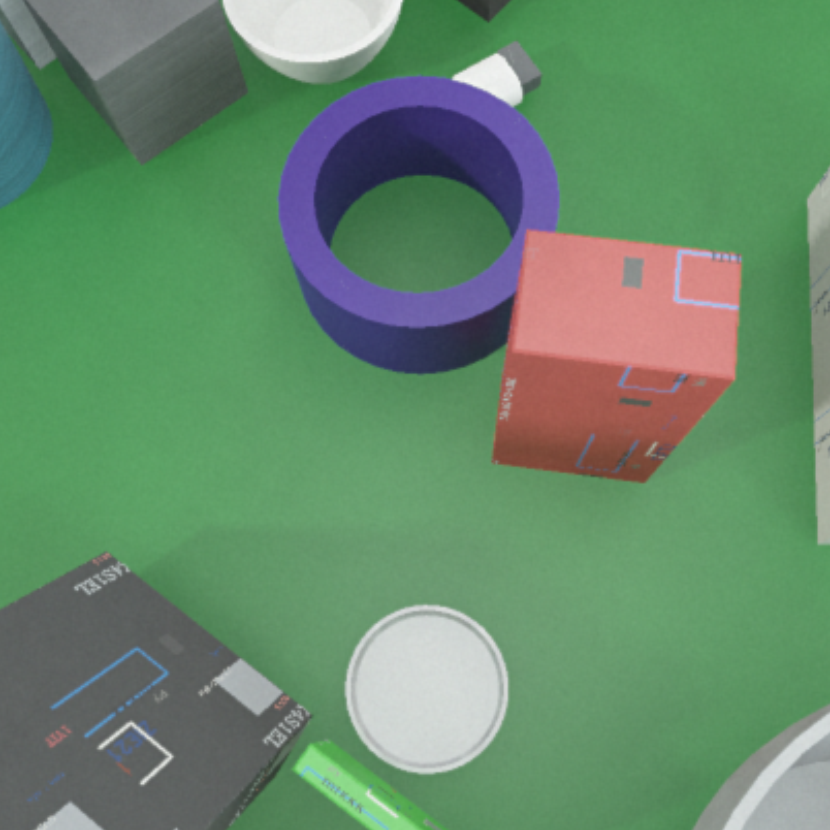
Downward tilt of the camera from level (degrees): 72
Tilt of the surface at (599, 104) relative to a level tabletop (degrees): 0
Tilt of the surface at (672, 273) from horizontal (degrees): 0
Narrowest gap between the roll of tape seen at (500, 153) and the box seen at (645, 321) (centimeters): 1.0
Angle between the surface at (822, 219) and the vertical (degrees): 0
